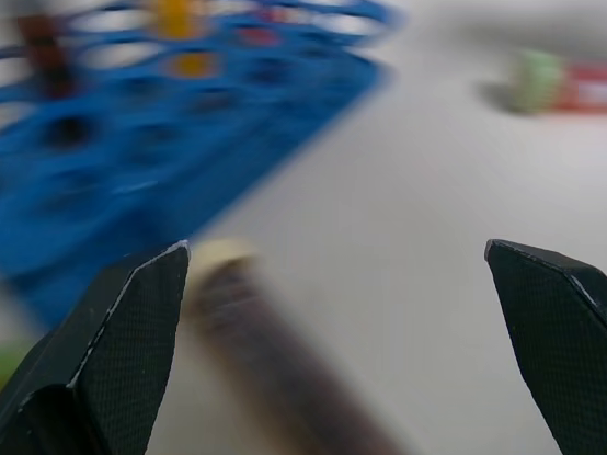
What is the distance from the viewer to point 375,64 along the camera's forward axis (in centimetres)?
28.4

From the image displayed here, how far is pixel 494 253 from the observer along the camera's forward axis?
0.10 metres

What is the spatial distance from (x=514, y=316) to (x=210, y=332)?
0.325 feet

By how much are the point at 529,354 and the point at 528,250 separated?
2.1 centimetres

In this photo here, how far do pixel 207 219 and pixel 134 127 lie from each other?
52 mm

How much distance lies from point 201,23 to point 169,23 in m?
0.02

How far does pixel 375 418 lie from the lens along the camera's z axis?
14.8 centimetres

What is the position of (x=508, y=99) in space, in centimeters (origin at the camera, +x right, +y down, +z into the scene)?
(12.9, -8.1, 27.3)

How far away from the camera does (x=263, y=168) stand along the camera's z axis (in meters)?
0.22

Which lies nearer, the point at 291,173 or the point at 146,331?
the point at 146,331

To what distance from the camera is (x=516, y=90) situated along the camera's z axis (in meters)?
0.27

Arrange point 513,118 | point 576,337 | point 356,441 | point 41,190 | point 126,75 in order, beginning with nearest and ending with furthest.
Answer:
point 576,337 < point 356,441 < point 41,190 < point 126,75 < point 513,118

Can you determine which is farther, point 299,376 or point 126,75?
point 126,75

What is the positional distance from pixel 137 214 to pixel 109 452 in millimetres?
119

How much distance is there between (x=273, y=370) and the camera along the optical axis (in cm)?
13.8

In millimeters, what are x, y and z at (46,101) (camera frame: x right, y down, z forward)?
(-112, -55, 186)

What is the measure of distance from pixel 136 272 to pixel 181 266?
0.077 feet

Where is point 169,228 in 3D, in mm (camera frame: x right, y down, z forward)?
(-58, 1, 187)

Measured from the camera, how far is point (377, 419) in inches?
5.82

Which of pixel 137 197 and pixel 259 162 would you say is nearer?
pixel 137 197

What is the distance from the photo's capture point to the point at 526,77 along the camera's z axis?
261 mm

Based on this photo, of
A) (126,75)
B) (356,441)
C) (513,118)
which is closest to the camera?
(356,441)

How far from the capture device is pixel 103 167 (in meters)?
0.17
